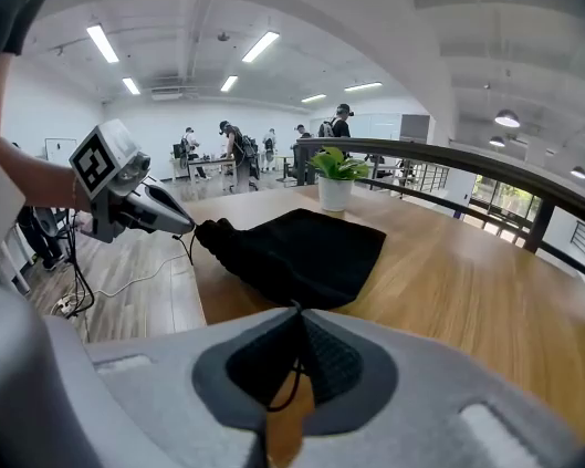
[INFO] depth of pixel (345,145): 934mm
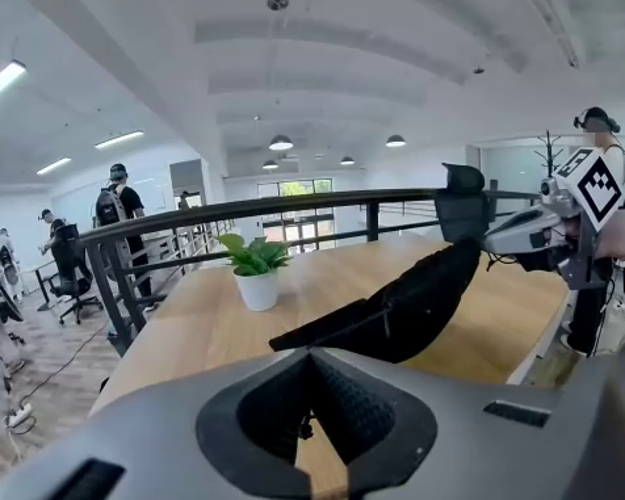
[INFO] depth of pixel (282,88): 3523mm
